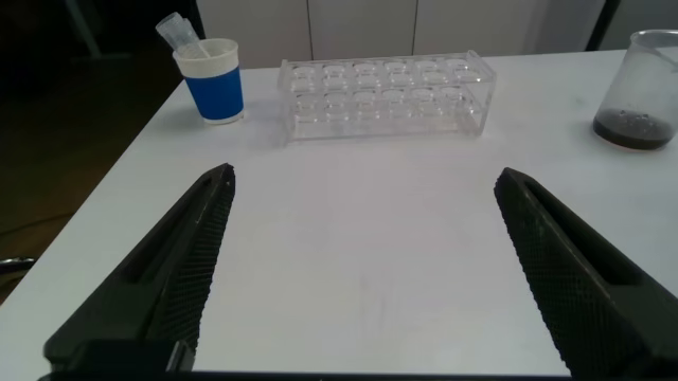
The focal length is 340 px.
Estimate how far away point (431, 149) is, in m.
0.390
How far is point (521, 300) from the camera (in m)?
0.244
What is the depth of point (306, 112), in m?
0.396
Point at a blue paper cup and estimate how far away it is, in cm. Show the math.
Pixel: (210, 73)
Edges: (201, 41), (233, 120)
Size in pixels = √((233 − 201)² + (120 − 41)²) = 85 px
Physical size ≈ 10.9 cm
Depth = focal length × physical size ÷ size in pixels = 340 × 10.9 ÷ 85 = 43.6 cm
